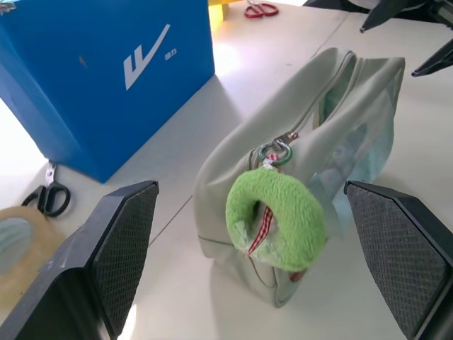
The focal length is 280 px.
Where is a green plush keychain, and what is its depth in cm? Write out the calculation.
Position in the image: (288, 244)
Edge pixels: (249, 171), (300, 270)
Apparent span = sqrt((300 - 249)**2 + (270 - 171)**2) = 111 px
Actual span ~ 6.3 cm
Distance from the camera = focal length * actual span / apparent span = 280 * 6.3 / 111 = 15.9 cm
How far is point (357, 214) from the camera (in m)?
0.092
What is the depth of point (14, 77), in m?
0.282
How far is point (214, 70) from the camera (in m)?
0.550
